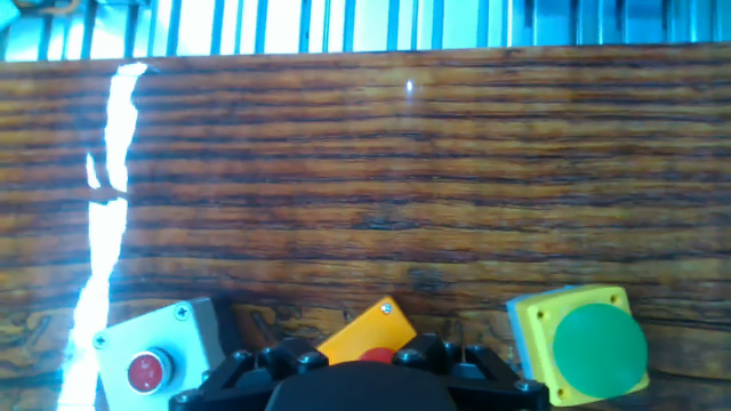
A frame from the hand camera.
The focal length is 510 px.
- What's the straight distance from pixel column 211, row 275 over to pixel column 139, row 262? (in millimetres) No need to be exact. Tell me briefly.
- Taking depth into account, pixel column 211, row 275 and pixel column 139, row 262 are 64 millimetres apart.
- Camera-to-pixel column 59, row 109 range? (in millimetres) No need to be exact. Tell me briefly.
- The z-distance from the camera to pixel column 59, row 109 is 467 millimetres.
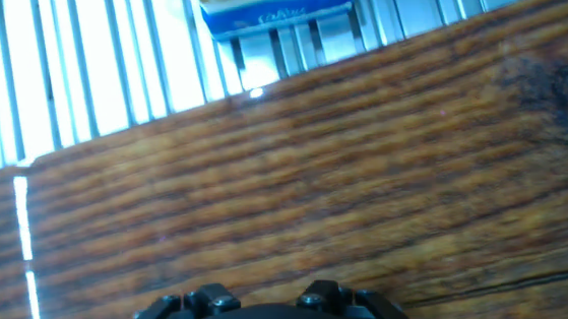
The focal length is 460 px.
- What's the straight distance from pixel column 16, row 150 over to pixel column 209, row 28? (in millimetres) No need to be exact. Tell me briefly.
- Taking depth into account, pixel column 16, row 150 and pixel column 209, row 28 are 235 millimetres apart.
- Camera-to-pixel column 233, row 115 range? (in millimetres) No need to be exact. Tell me briefly.
- The z-distance from the camera to pixel column 233, row 115 is 453 millimetres.
